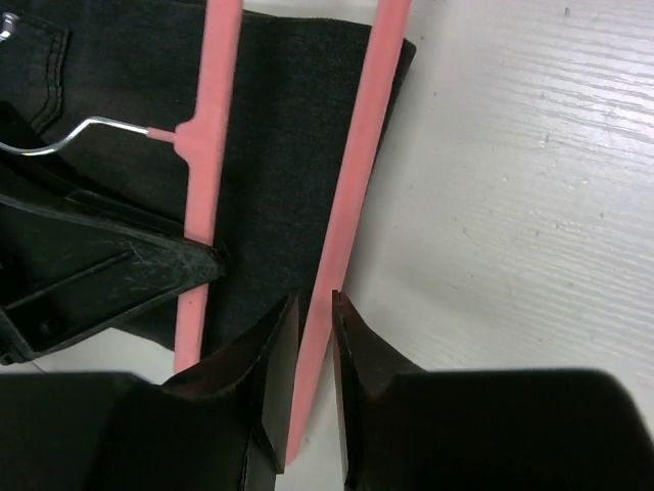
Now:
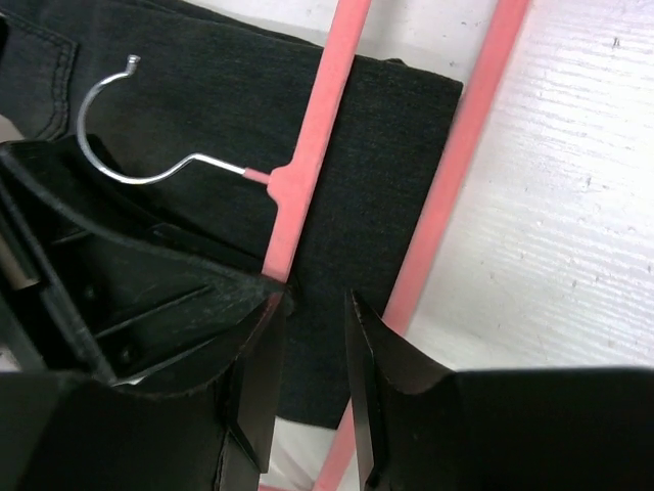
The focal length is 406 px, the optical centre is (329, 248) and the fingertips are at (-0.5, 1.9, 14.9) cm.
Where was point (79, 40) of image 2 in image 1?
[70, 27]
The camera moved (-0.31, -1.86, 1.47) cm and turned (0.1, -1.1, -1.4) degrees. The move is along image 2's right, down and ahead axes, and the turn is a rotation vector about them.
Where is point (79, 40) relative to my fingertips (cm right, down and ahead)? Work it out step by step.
Same point in image 1: (70, 27)
Lens distortion: small
Corrected for the turn = (70, 27) rotated by (-0.1, 1.1, 1.4) degrees = (86, 24)
Shift in y = 24 - 40 = -16 px
Pixels from centre = 24 - 248 = -224 px
Depth = (focal length × move down - pixels from centre × move ahead) / shift = (406 × (-1.86) - (-224) × 1.47) / (-16) = (-755.16 - (-329.28)) / (-16) = -425.88 / (-16) = 26.6 cm
Right of the camera ≈ -16.7 cm
Down from the camera ≈ -13.9 cm
From the fingertips = (right, down, depth) - fingertips = (-16.7, -13.9, 26.6) - (-0.5, 1.9, 14.9) = (-16.2, -15.8, 11.7) cm
If I closed now, would that point be between the fingertips? no
